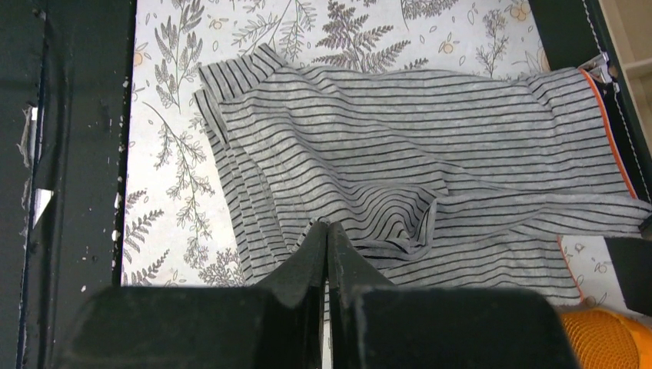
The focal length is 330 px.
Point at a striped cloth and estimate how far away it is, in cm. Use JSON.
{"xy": [456, 163], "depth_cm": 24.1}
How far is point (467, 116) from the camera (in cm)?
24.2
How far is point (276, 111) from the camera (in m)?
0.23
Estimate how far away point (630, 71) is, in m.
0.21
